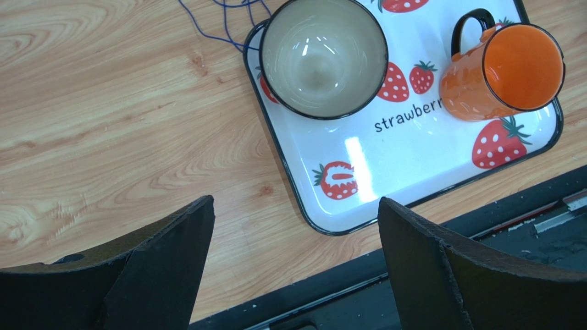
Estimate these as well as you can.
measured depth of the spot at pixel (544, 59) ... 30.4 centimetres
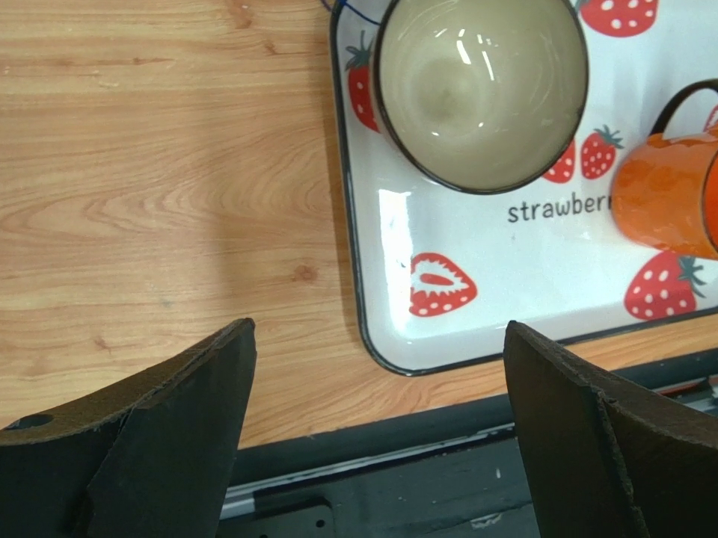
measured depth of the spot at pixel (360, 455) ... 36.5 centimetres
